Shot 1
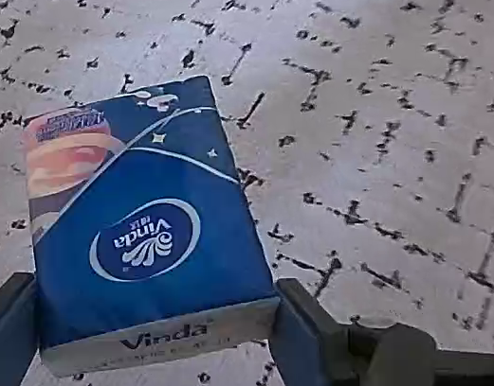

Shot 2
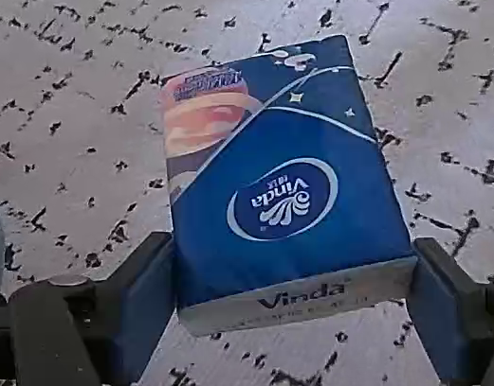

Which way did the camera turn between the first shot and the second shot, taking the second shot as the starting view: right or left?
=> right
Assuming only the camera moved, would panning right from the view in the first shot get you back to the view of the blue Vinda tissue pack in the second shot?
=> no
